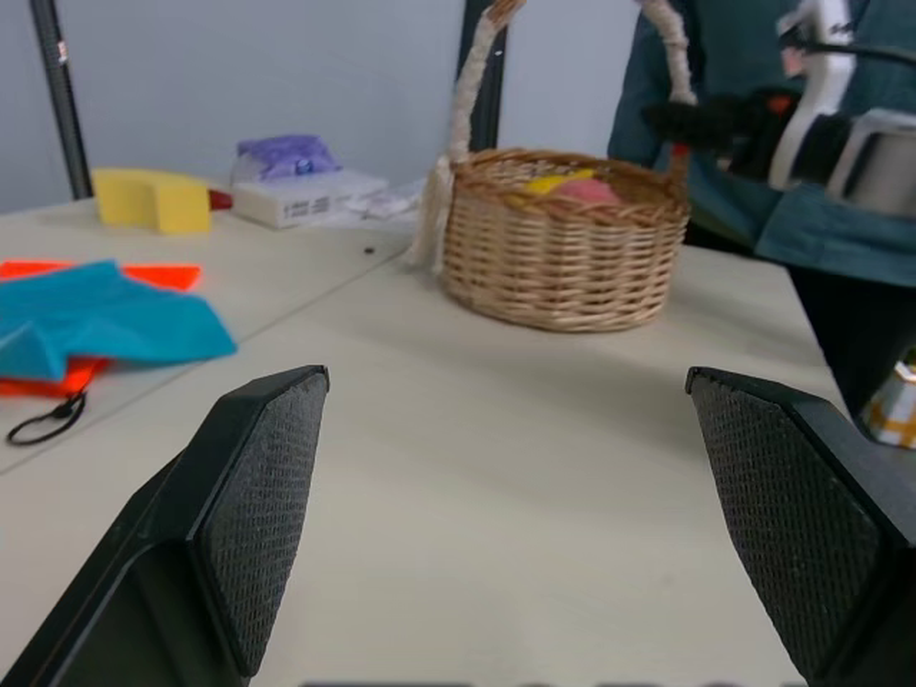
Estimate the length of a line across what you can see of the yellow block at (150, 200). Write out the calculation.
True size ≈ 12.0 cm
Opposite edges: (95, 193), (210, 209)
Size in the image = sqrt((210 - 95)^2 + (209 - 193)^2) = 116 px
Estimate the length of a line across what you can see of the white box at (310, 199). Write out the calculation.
True size ≈ 18.8 cm
Opposite edges: (233, 209), (381, 191)
Size in the image = sqrt((381 - 233)^2 + (209 - 191)^2) = 149 px
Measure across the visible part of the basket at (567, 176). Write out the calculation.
True size ≈ 19.5 cm
Opposite edges: (452, 142), (689, 213)
Size in the image = sqrt((689 - 452)^2 + (213 - 142)^2) = 247 px
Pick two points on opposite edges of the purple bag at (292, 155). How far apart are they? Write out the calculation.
True size ≈ 12.1 cm
Opposite edges: (237, 163), (328, 151)
Size in the image = sqrt((328 - 237)^2 + (163 - 151)^2) = 92 px
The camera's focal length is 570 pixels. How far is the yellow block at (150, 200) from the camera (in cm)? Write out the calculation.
Depth = focal length * true size / size in the image = 570 * 12.0 / 116 = 59.0 cm
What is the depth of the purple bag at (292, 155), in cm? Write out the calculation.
Depth = focal length * true size / size in the image = 570 * 12.1 / 92 = 75.0 cm
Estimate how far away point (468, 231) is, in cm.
43.5
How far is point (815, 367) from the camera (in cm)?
41.7
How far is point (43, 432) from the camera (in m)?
0.28
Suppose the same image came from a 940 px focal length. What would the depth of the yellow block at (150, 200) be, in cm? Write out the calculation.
Depth = focal length * true size / size in the image = 940 * 12.0 / 116 = 97.2 cm
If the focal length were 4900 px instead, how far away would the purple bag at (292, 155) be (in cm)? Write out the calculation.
Depth = focal length * true size / size in the image = 4900 * 12.1 / 92 = 644.5 cm
